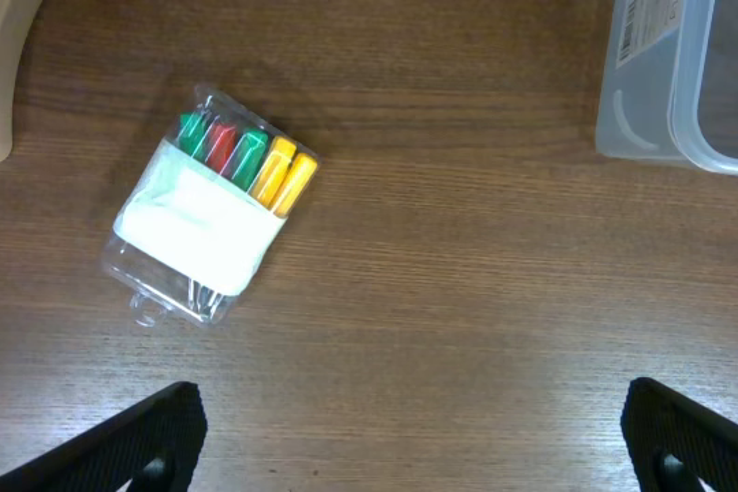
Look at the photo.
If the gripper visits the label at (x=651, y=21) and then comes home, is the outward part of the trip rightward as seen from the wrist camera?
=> yes
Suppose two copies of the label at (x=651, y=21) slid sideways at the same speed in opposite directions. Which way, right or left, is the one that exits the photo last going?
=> left
